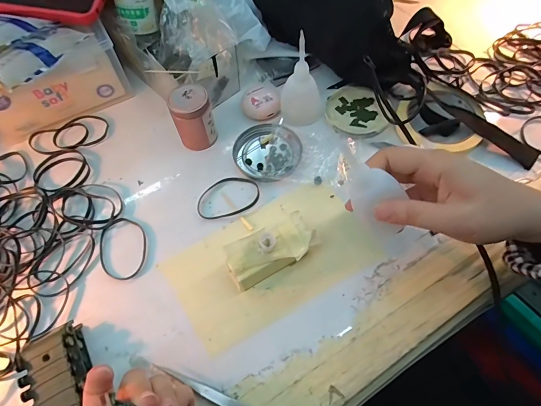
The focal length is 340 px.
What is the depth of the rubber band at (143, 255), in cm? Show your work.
Endpoints: (122, 217), (122, 280)
Actual span ≈ 6.5 cm
Apparent span = 280 - 217 = 63 px
Depth = focal length · actual span / apparent span = 340 · 6.5 / 63 = 35.1 cm
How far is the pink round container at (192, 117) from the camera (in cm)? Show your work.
Endpoints: (182, 85), (204, 149)
Actual span ≈ 7.8 cm
Apparent span = √((204 - 182)² + (149 - 85)²) = 68 px
Depth = focal length · actual span / apparent span = 340 · 7.8 / 68 = 39.0 cm
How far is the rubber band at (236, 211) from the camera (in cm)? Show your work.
Endpoints: (197, 203), (259, 191)
Actual span ≈ 7.1 cm
Apparent span = √((259 - 197)² + (203 - 191)²) = 63 px
Depth = focal length · actual span / apparent span = 340 · 7.1 / 63 = 38.3 cm
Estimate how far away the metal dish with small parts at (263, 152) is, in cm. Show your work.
Endpoints: (232, 152), (302, 152)
Actual span ≈ 8.3 cm
Apparent span = 302 - 232 = 70 px
Depth = focal length · actual span / apparent span = 340 · 8.3 / 70 = 40.3 cm
